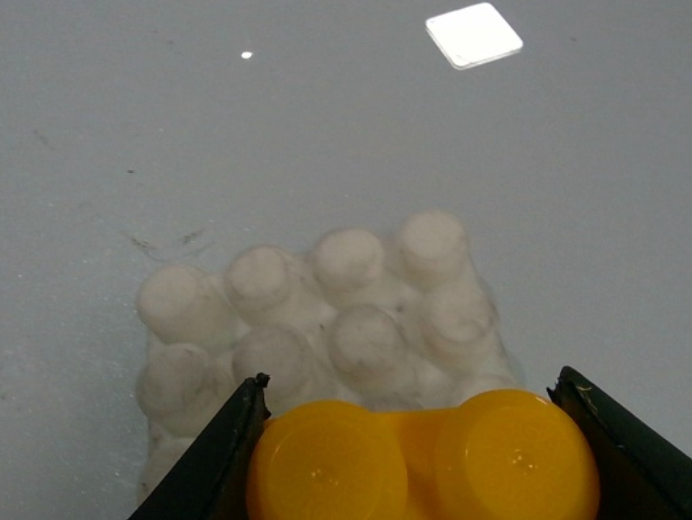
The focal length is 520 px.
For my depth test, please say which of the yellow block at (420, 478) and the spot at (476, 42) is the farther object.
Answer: spot at (476, 42)
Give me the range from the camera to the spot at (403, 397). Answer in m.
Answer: 0.161
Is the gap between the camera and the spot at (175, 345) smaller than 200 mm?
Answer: yes
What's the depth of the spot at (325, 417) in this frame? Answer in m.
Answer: 0.085
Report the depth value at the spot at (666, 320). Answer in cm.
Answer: 19.3
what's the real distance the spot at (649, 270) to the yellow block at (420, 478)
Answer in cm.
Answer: 16.2
